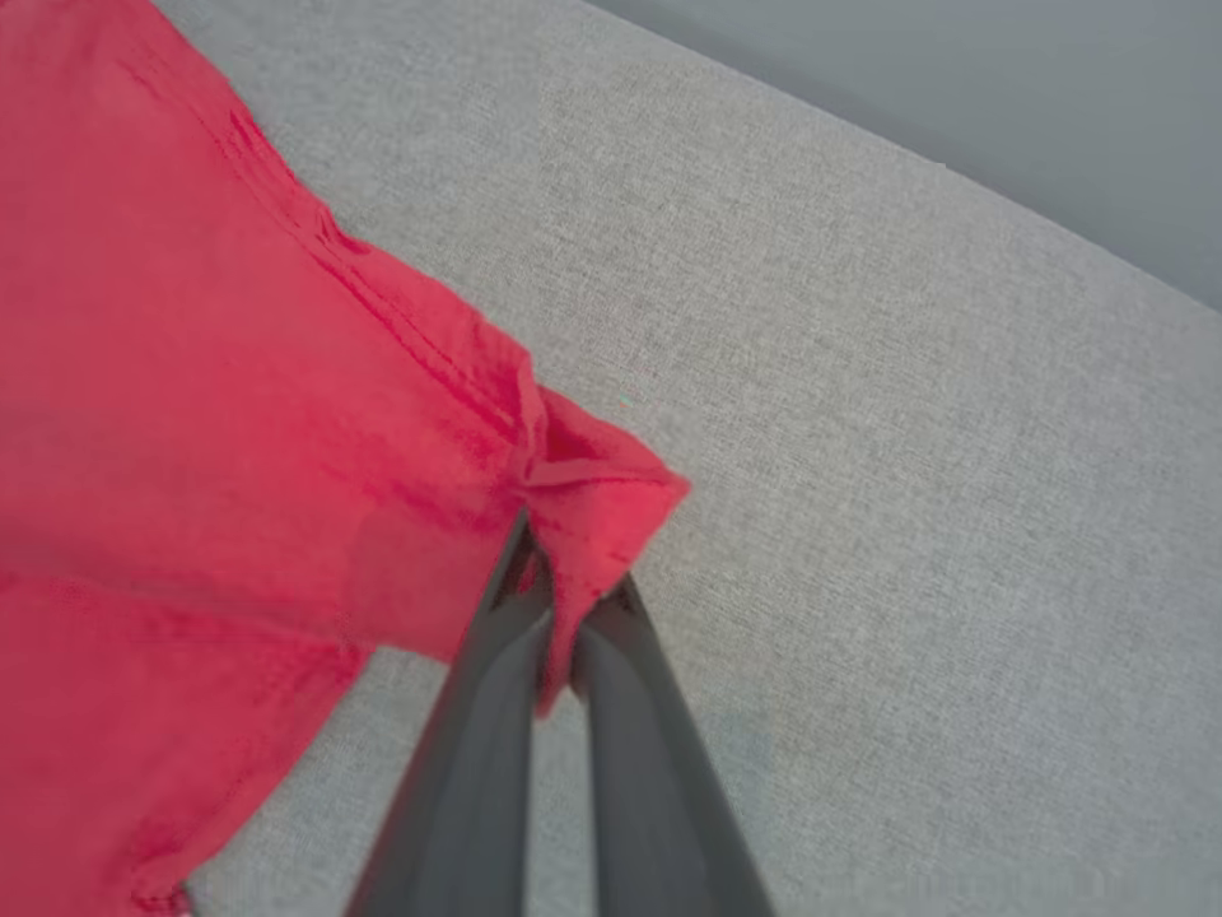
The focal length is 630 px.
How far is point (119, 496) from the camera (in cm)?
19.3
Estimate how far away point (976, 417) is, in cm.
22.4
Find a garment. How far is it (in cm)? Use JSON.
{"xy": [145, 450], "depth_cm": 19.7}
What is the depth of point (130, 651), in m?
0.193
